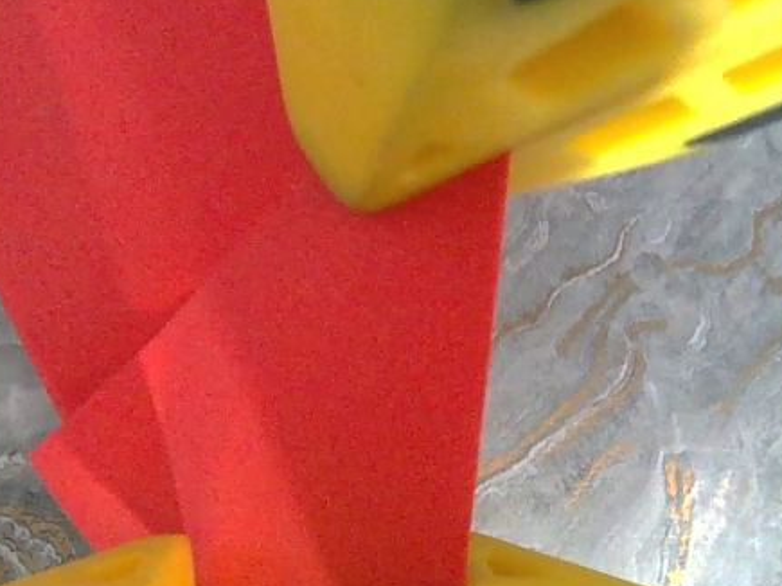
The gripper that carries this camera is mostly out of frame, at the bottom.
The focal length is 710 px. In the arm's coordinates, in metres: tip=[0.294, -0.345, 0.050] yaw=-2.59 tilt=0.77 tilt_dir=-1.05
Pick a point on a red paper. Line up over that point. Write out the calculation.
Red paper: at (310, 381)
Going straight down, the gripper lands at: (310, 573)
Offset right in the image ≈ 0.000 m
Offset up in the image ≈ 0.021 m
Image right, in the arm's axes = (cos(yaw), sin(yaw)) = (cos(-2.59), sin(-2.59)) = (-0.852, -0.524)
Image up, in the arm's axes = (-sin(yaw), cos(yaw)) = (0.524, -0.852)
Move = offset right · image right + offset up · image up = 0.000 · (-0.852, -0.524) + 0.021 · (0.524, -0.852) = (0.011, -0.018) m
Target = tip + move = (0.294, -0.345) + (0.011, -0.018) = (0.305, -0.363) m
Length of the move = √(0.011² + (-0.018)²) = 0.021 m
Lined up already (within 0.02 m)? 0.021 ≥ 0.02, so no
